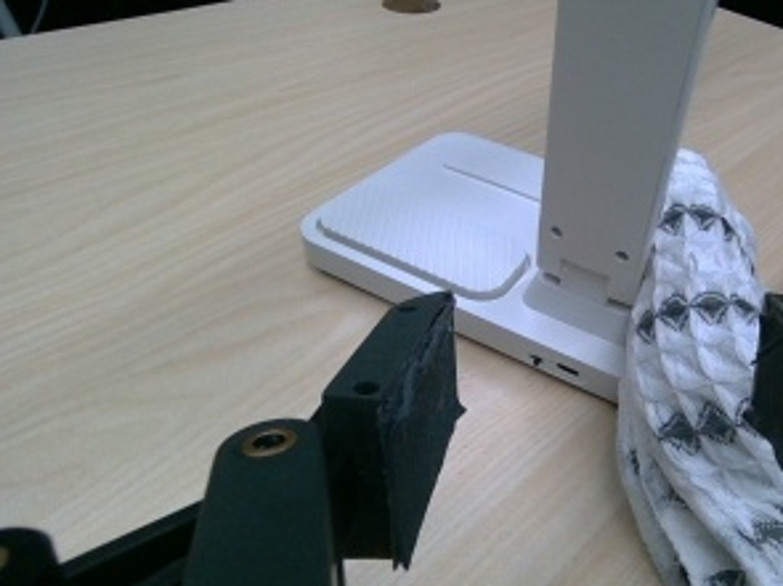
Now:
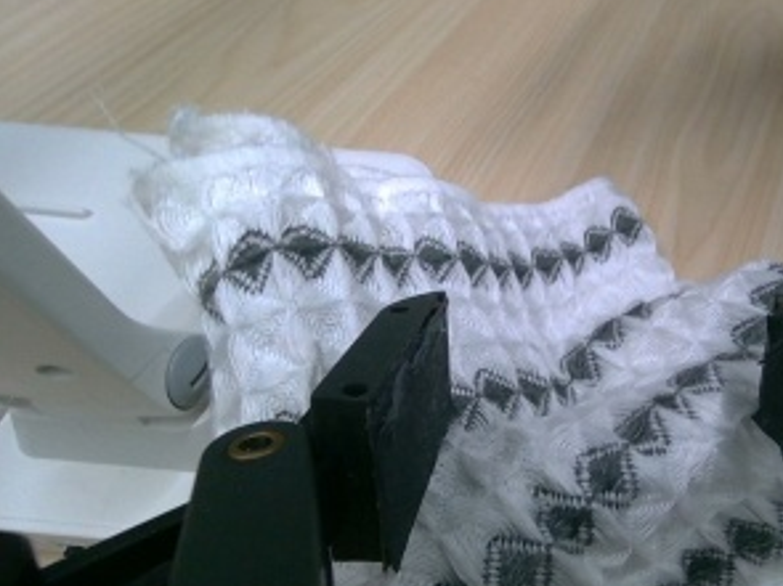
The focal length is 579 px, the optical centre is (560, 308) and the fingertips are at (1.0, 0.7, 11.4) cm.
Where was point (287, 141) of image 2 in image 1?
[701, 165]
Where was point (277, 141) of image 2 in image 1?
[696, 164]
